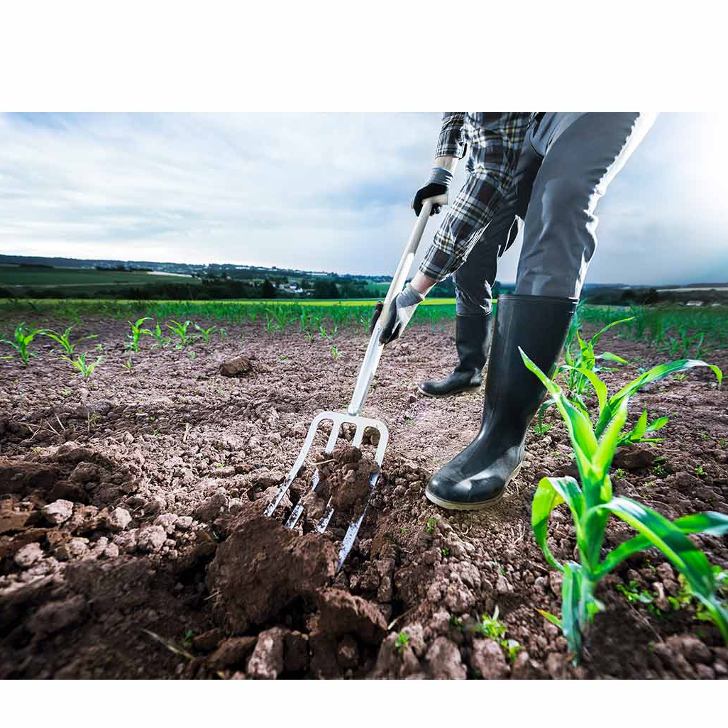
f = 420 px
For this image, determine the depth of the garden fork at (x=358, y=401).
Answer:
Around 98.4 centimetres
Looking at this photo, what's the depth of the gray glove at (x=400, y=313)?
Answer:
Around 102.4 centimetres
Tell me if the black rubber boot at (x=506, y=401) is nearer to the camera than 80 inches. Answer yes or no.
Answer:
Yes
